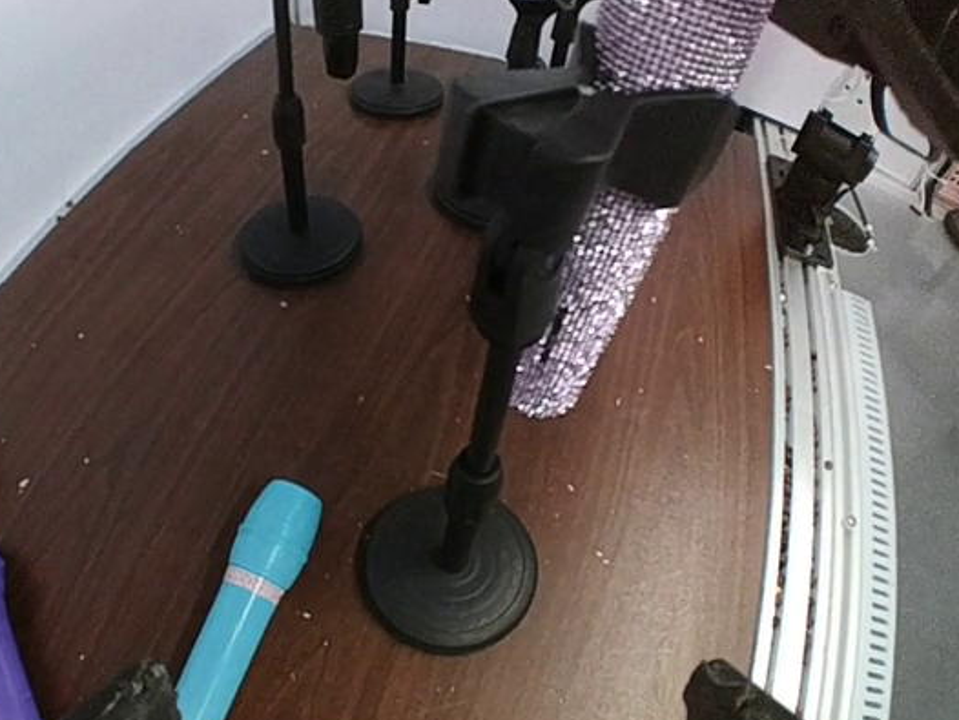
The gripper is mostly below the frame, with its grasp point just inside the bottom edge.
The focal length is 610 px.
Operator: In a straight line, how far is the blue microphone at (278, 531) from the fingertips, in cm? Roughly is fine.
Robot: 27 cm.
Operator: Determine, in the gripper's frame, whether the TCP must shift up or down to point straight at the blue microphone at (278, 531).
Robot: Down.
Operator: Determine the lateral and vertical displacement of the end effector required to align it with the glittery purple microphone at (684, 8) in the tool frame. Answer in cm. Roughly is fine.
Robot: Right by 6 cm; up by 12 cm.
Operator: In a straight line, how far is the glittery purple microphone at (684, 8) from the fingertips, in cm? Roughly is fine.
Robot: 16 cm.
